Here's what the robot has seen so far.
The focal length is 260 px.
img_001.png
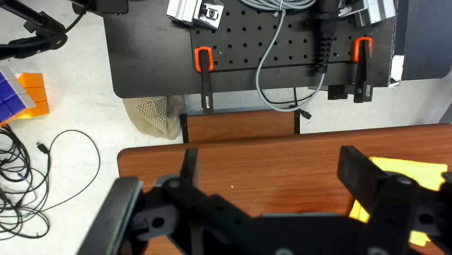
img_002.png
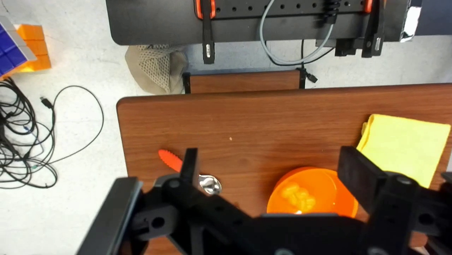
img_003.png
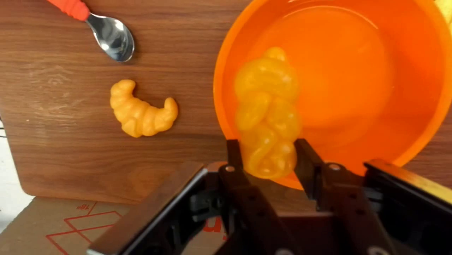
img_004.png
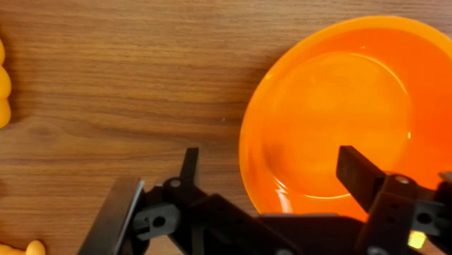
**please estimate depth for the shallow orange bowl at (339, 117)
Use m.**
0.214

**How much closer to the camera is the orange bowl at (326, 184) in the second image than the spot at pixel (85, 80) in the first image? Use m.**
0.657

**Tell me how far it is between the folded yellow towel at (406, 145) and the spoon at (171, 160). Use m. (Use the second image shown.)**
0.421

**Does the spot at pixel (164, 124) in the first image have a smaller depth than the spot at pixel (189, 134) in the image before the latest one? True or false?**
False.

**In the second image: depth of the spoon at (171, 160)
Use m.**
0.450

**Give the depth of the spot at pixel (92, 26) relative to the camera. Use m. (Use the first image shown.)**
1.104

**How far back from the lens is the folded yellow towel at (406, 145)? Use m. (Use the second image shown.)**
0.465

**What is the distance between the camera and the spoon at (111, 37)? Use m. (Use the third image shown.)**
0.230

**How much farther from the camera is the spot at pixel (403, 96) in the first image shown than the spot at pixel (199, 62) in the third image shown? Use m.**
1.013

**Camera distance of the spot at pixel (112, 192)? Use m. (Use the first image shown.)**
0.105

